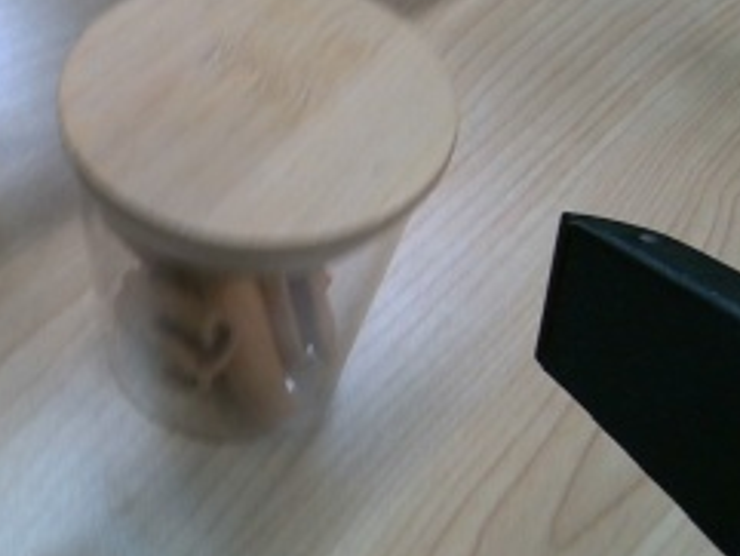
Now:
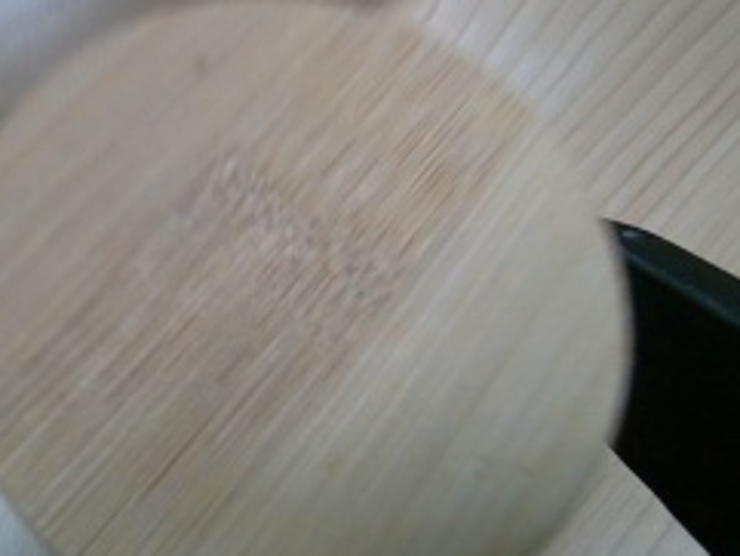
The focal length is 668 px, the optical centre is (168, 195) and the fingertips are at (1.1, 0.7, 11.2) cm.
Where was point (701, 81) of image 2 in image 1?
[571, 115]
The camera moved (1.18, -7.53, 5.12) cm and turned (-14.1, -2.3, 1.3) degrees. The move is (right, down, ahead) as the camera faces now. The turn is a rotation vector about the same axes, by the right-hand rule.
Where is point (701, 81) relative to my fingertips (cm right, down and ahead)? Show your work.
Same point in image 1: (571, 115)
Lens distortion: small
With the camera's turn undone = (571, 115) rotated by (14.1, 2.3, -1.3) degrees = (633, -76)
Parallax in y = -76 - 81 = -157 px
Pixels from centre = -76 - 195 = -271 px
Depth = (focal length · move down - pixels from centre · move ahead) / parallax = (668 · (-7.53) - (-271) · 5.12) / (-157) = (-5030.04 - (-1387.52)) / (-157) = -3642.52 / (-157) = 23.2 cm
Right of the camera ≈ 18.8 cm
Down from the camera ≈ -4.0 cm
Offset = (right, down, depth) - fingertips = (18.8, -4.0, 23.2) - (1.1, 0.7, 11.2) = (17.7, -4.7, 12.0) cm
Between the fingers? no
